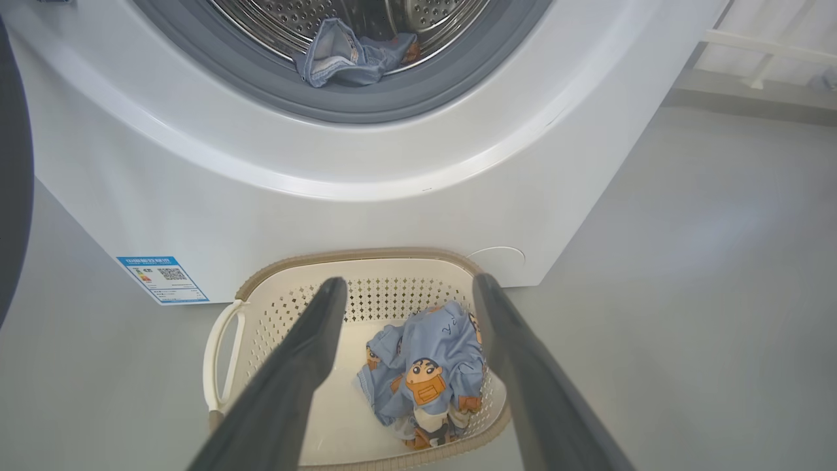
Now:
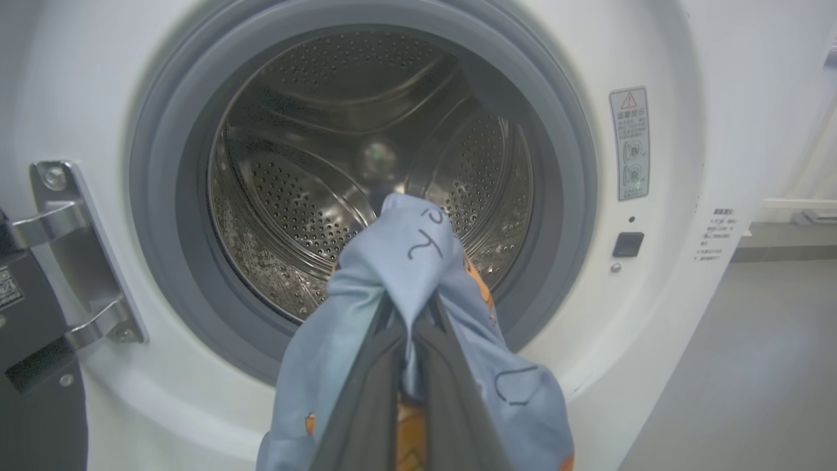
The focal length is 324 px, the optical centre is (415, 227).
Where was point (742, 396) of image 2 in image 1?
[701, 217]
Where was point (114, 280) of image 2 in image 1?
out of view
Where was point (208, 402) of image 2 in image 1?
[158, 96]
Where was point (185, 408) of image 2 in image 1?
[134, 100]
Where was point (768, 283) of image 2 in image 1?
[760, 135]
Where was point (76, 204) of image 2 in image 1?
out of view
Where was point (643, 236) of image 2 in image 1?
out of view
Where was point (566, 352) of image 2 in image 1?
[548, 76]
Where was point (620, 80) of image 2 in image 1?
out of view
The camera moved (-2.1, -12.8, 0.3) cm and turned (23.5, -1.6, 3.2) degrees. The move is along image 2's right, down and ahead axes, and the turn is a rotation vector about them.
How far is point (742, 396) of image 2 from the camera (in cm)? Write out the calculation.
In image 1: (701, 217)
Lens distortion: too large to triangulate
Estimated depth: about 61.2 cm
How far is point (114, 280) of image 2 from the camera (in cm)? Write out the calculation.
In image 1: out of view, so can't triangulate
Estimated depth: about 20.6 cm
